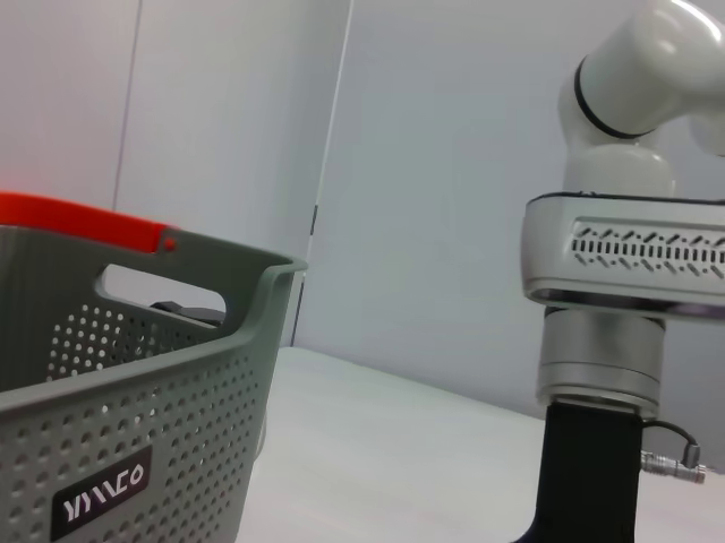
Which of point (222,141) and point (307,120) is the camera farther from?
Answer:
Point (307,120)
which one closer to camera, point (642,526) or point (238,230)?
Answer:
Point (642,526)
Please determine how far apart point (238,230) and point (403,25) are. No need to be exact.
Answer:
364 mm
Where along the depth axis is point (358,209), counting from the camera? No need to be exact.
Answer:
965 mm
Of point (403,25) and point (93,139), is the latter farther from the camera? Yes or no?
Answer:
No
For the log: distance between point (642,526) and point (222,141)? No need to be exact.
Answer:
563 mm
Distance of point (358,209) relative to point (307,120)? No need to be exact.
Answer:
140 mm
